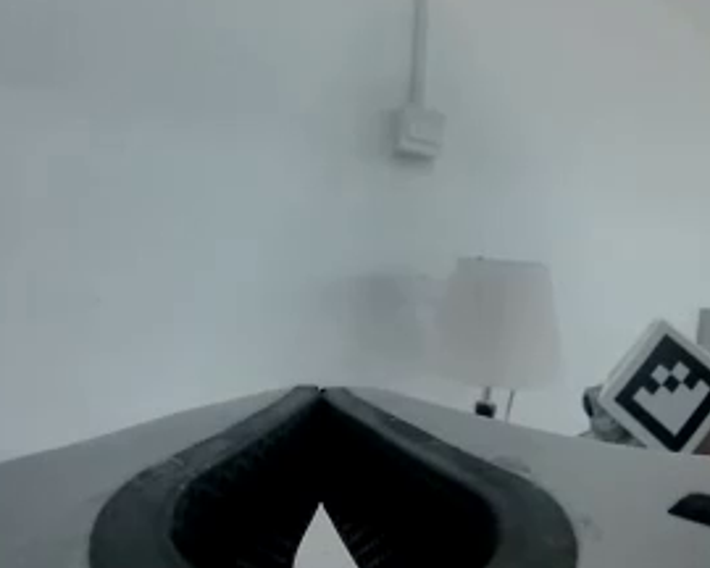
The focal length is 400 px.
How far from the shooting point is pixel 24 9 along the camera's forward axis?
0.465 metres

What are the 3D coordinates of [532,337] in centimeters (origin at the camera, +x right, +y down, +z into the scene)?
(24.5, 8.0, 54.9)

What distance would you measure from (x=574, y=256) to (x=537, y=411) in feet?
1.142

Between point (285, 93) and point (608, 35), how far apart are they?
3.024 ft

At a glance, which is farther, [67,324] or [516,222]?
[516,222]

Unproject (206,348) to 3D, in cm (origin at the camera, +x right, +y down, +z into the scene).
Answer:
(-24.2, 11.3, 64.0)

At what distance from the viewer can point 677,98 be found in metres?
0.975

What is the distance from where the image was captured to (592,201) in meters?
0.867

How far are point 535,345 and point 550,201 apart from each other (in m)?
0.420

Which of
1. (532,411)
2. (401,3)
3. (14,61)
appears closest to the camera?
(14,61)

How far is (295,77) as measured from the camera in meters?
0.635

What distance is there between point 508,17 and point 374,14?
343mm

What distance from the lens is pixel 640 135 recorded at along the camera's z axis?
3.010 ft

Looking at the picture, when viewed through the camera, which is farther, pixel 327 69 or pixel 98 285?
pixel 327 69

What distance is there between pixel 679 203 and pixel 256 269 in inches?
46.05

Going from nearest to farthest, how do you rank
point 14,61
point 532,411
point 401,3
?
point 14,61, point 401,3, point 532,411

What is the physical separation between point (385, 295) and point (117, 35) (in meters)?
0.676

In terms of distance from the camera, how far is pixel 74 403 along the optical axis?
58.3 centimetres

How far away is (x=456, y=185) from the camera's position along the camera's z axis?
0.749 m

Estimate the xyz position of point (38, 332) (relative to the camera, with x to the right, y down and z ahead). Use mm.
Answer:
(-516, 105, 553)

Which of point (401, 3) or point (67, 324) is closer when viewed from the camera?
point (67, 324)

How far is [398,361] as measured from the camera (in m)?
0.745

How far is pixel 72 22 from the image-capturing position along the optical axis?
1.639ft
